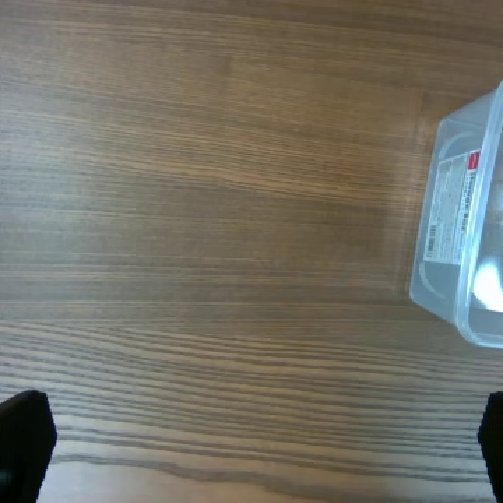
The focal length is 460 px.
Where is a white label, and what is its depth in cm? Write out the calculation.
Location: (457, 168)
Edge pixels: (442, 261), (459, 155)
Size in the image = sqrt((459 - 442)^2 + (261 - 155)^2) = 107 px
True size: about 8.1 cm
Depth = focal length * true size / size in the image = 460 * 8.1 / 107 = 34.8 cm
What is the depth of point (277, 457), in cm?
38.7
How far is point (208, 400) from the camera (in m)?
0.37
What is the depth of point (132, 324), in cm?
35.9
